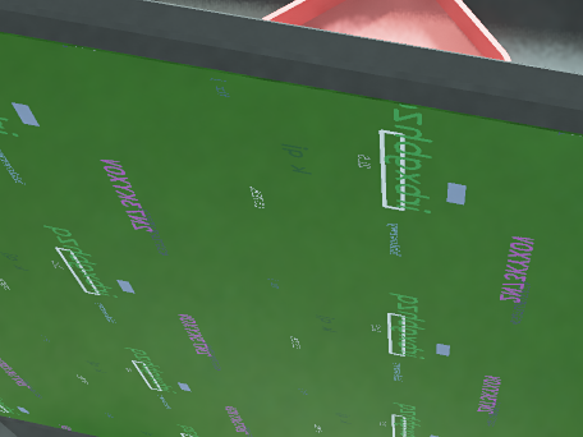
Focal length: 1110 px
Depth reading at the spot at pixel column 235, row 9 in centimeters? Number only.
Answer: 84.9
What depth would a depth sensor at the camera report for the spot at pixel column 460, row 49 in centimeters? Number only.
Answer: 81.1
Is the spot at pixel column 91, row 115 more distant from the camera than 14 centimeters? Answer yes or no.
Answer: yes
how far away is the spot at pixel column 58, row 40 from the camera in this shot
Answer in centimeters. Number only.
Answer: 22.7
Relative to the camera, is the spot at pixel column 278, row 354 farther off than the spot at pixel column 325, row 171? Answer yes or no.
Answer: yes
